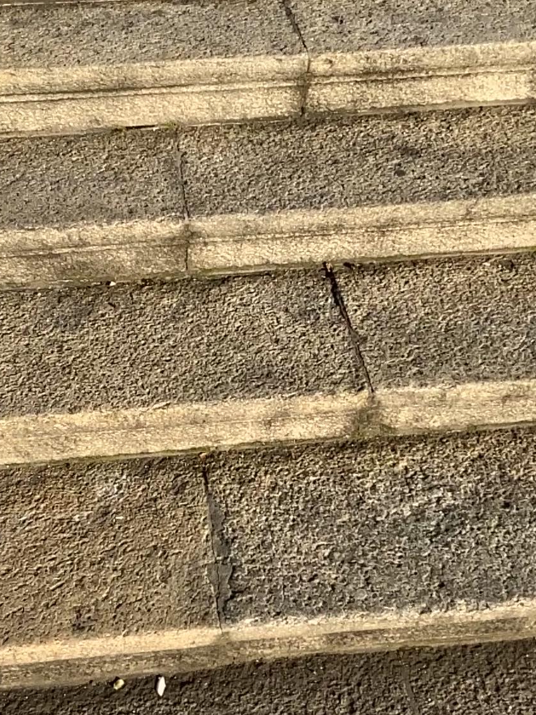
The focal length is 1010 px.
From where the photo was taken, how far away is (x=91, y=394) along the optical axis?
1516mm

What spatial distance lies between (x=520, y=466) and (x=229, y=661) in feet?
1.78

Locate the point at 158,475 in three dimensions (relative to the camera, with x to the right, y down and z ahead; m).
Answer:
(-0.17, 0.19, 1.57)

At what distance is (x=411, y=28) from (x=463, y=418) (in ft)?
2.60

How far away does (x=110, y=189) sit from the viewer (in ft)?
5.65

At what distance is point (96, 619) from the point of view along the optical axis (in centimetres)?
136

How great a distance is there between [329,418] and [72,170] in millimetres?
646

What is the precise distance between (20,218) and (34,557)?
56 cm

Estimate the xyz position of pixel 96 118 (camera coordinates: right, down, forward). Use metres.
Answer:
(-0.32, -0.44, 1.85)

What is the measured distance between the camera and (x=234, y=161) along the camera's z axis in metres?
1.80

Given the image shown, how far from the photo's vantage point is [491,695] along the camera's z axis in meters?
1.43

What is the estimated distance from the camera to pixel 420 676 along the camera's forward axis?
1.46 meters

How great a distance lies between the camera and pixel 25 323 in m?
1.66

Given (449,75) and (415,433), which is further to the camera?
(449,75)

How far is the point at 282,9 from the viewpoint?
1.99 meters

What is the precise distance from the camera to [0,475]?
157 cm

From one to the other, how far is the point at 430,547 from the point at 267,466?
0.94 ft

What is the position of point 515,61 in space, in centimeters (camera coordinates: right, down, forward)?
(47, -57, 196)

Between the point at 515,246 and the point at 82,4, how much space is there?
38.5 inches
